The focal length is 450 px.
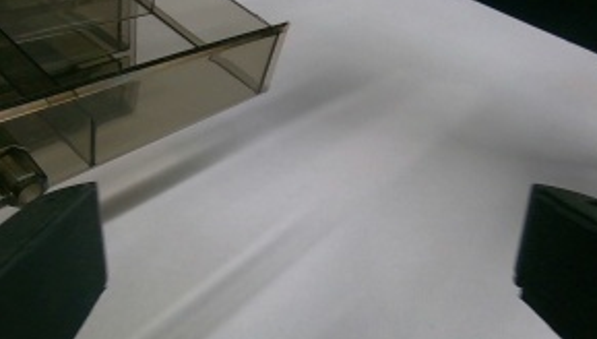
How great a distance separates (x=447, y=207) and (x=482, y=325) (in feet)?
0.247

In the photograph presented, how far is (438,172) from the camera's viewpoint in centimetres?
28.9

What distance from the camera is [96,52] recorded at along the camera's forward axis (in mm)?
206

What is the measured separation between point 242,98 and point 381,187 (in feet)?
0.404

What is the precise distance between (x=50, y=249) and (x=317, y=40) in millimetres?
345

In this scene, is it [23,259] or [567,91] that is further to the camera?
[567,91]

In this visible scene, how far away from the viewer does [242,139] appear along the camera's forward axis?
263mm

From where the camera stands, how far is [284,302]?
0.189 metres

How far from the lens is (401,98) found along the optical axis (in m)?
0.348

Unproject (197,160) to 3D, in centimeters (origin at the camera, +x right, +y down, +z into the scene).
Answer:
(-5.5, -0.5, 24.0)

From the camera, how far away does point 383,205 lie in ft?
0.826

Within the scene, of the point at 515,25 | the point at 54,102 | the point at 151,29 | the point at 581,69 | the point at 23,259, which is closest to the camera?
the point at 23,259

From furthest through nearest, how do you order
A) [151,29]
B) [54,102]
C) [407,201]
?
[407,201]
[151,29]
[54,102]

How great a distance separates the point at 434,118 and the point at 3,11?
0.276 metres

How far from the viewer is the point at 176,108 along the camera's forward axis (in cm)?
14.1

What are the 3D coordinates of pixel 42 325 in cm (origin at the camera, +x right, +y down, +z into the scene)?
(-4.0, 2.4, 6.7)

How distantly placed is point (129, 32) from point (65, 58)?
0.108 ft

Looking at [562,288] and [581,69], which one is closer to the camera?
[562,288]

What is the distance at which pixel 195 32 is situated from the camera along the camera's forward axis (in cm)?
18.2

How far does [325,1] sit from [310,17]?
0.164 feet

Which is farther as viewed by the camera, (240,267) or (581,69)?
(581,69)

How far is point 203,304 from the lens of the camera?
17.9 centimetres

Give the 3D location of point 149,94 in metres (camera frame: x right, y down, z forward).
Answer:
(-0.043, -0.022, 0.127)
